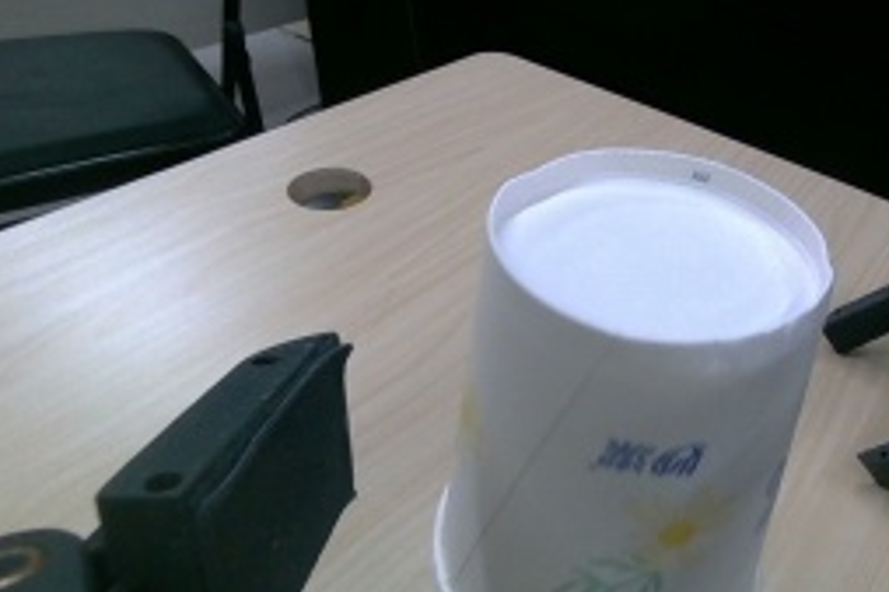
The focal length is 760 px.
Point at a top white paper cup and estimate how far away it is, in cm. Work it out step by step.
Location: (656, 288)
Endpoints: (472, 392), (790, 443)
Size in the image = sqrt((790 - 472)**2 + (443 - 392)**2) = 322 px
Real size ~ 5.1 cm
Depth = focal length * real size / size in the image = 760 * 5.1 / 322 = 12.0 cm
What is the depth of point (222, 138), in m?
0.997
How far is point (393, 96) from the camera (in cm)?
56.5
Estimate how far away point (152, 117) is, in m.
0.963
